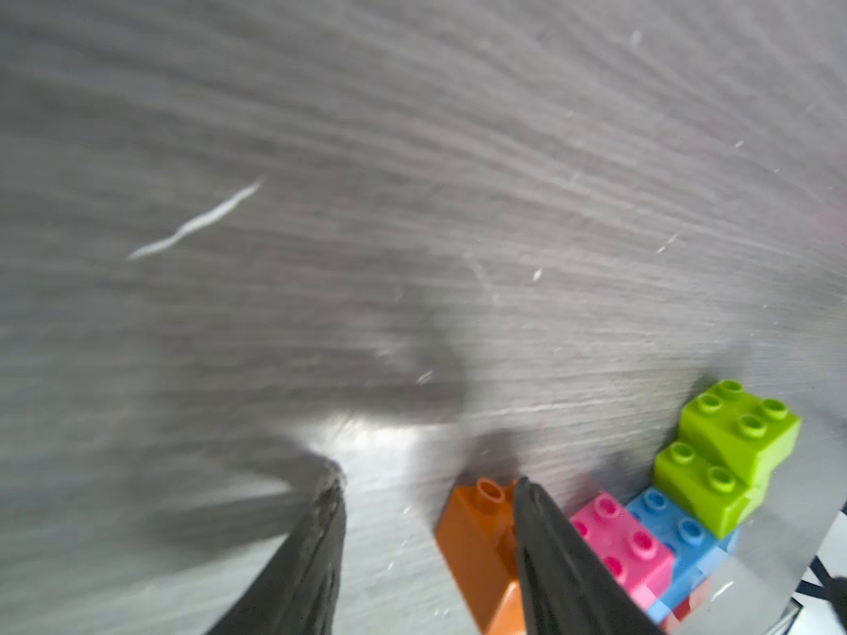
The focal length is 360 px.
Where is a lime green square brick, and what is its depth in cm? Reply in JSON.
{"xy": [739, 428], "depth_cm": 14.7}
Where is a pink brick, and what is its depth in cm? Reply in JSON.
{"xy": [636, 559], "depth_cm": 13.0}
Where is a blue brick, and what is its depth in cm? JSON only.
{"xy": [700, 552], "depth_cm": 14.7}
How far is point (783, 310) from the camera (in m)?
0.18
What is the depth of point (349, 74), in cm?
6.7
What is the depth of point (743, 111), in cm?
11.8
